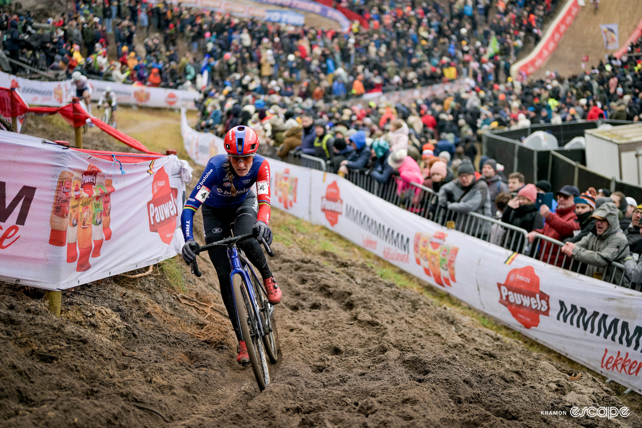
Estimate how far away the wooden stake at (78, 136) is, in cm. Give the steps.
Edges: (78, 126), (78, 147)
Real span ≈ 32.8 cm
Span in pixels = 147 − 126 = 21 px
Focal length ≈ 510 px
Depth = focal length × real span / span in pixels = 510 × 32.8 / 21 = 796.6 cm
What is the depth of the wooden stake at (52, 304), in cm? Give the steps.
Edges: (57, 290), (56, 316)
Real span ≈ 24.6 cm
Span in pixels = √((57 − 56)² + (316 − 290)²) = 26 px
Depth = focal length × real span / span in pixels = 510 × 24.6 / 26 = 482.5 cm
